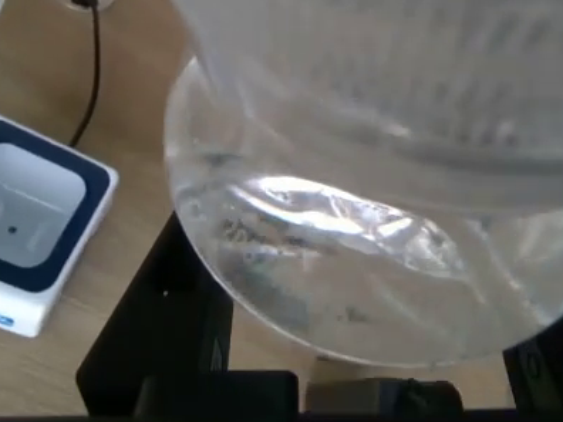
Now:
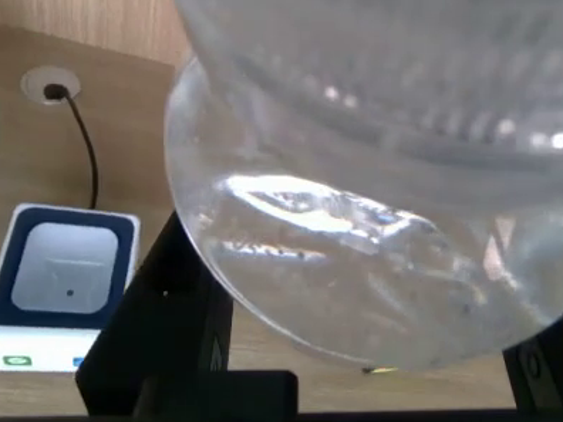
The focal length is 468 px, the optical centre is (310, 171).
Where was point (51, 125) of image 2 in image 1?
[65, 32]
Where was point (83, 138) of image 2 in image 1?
[93, 58]
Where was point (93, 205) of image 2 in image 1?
[76, 137]
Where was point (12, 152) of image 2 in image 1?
[9, 46]
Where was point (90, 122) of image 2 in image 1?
[107, 43]
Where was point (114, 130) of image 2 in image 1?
[131, 60]
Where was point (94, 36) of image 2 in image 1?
out of view
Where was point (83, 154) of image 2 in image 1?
[87, 75]
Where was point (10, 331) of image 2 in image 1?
out of view
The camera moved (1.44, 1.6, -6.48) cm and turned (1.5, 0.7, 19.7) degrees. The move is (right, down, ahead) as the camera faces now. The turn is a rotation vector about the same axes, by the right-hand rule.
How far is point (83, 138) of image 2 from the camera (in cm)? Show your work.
Same point in image 1: (93, 58)
Lens distortion: small
Corrected for the turn = (93, 58) rotated by (-1.5, -0.7, -19.7) degrees = (64, 151)
Disparity in x = 64 - 83 = -19 px
Pixels from centre = 64 - 310 = -246 px
Depth = (focal length · move right - pixels from centre · move ahead) / disparity = (468 · 1.44 - (-246) · (-6.48)) / (-19) = (673.92 - 1594.08) / (-19) = -920.16 / (-19) = 48.4 cm
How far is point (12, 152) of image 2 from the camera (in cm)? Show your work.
Same point in image 1: (9, 46)
Lens distortion: small
Corrected for the turn = (9, 46) rotated by (-1.5, -0.7, -19.7) degrees = (-21, 168)
Disparity in x = -21 - 12 = -33 px
Pixels from centre = -21 - 310 = -331 px
Depth = (focal length · move right - pixels from centre · move ahead) / disparity = (468 · 1.44 - (-331) · (-6.48)) / (-33) = (673.92 - 2144.88) / (-33) = -1470.96 / (-33) = 44.6 cm
